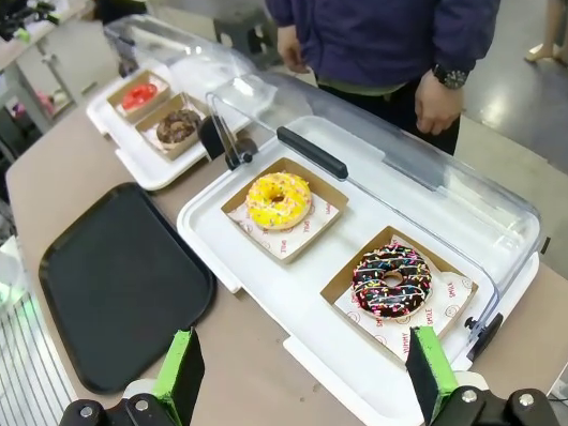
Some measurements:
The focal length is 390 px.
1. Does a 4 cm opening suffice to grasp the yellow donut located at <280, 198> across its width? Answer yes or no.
No.
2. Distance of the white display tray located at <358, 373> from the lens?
41.6 cm.
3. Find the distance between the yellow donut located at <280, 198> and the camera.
56.4 cm.
